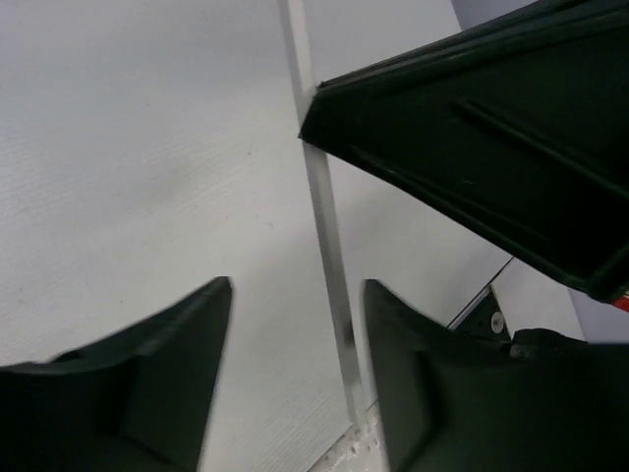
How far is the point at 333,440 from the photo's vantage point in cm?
37.5

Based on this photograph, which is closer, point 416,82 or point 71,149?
point 416,82

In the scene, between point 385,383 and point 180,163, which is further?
point 180,163

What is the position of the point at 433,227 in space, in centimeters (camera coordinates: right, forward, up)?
(15.1, 47.1, 1.8)

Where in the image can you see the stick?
(324, 226)

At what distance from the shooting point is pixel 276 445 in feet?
1.12

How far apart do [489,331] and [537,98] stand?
497 millimetres

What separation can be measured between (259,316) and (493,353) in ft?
0.92

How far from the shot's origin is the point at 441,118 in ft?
0.27

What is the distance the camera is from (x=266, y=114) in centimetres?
35.5

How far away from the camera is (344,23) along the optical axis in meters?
0.41

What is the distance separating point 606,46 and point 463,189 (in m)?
0.04

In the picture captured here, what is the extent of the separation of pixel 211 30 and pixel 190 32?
0.02 metres

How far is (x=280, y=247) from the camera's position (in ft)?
1.17

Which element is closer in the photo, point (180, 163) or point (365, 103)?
point (365, 103)

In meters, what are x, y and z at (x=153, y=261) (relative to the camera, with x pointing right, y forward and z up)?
(-0.121, 0.295, -0.015)

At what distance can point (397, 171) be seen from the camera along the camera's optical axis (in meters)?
0.09

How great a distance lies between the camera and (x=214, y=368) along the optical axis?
0.13 m
